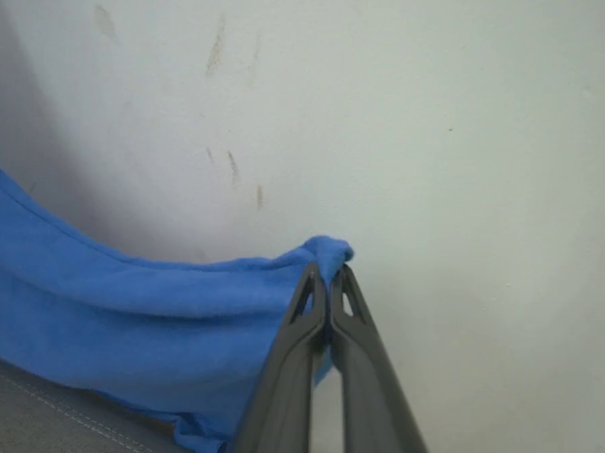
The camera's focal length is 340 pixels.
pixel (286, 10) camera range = 0.136 meters.
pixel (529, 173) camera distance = 0.129 meters.
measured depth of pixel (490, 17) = 0.136 meters.
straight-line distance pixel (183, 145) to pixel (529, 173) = 0.163 meters.
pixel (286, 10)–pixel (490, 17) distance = 0.087 meters.
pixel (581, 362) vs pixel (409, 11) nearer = Pixel (409, 11).
